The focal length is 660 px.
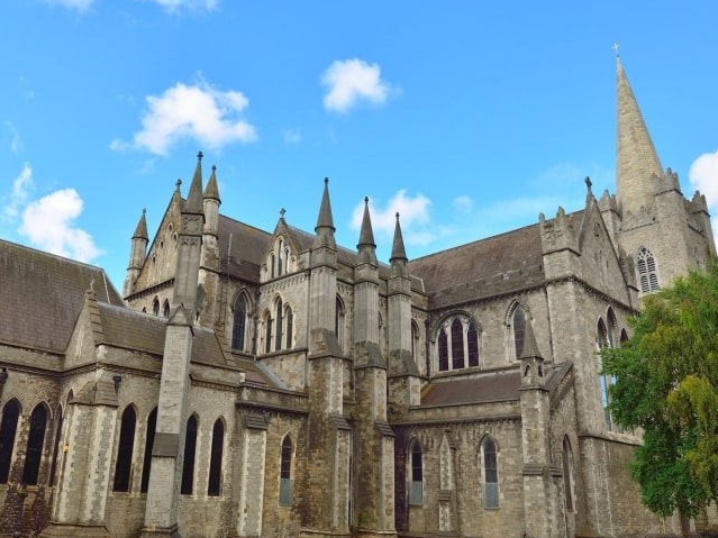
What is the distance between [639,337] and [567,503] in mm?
8189

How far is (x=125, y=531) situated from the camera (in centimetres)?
2315

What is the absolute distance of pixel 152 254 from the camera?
3631 centimetres

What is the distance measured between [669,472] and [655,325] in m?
5.78

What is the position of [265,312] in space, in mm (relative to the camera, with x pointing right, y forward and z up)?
(-5057, 35299, -2366)

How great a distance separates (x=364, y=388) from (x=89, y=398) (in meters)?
13.7

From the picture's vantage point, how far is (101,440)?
22698 millimetres

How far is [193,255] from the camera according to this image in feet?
93.2

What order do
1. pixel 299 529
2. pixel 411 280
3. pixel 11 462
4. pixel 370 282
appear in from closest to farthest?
pixel 11 462 → pixel 299 529 → pixel 370 282 → pixel 411 280

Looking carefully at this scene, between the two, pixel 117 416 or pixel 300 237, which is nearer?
pixel 117 416

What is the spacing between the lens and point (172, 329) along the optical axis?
987 inches

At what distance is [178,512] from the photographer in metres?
24.3

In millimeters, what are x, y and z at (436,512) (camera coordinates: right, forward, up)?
(3407, 30308, -10973)

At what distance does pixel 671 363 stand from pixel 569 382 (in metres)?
9.00

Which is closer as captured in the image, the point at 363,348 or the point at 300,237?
the point at 363,348

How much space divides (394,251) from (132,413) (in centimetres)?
1795

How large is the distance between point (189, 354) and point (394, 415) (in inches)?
480

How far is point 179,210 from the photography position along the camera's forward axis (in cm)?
3558

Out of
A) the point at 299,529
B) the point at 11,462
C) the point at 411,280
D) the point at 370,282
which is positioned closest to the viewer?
the point at 11,462

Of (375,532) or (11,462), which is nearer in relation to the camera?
(11,462)

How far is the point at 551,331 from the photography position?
33.9 meters

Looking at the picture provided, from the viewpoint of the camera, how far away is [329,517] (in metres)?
28.1

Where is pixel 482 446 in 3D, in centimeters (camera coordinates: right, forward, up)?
(540, 3019, -790)
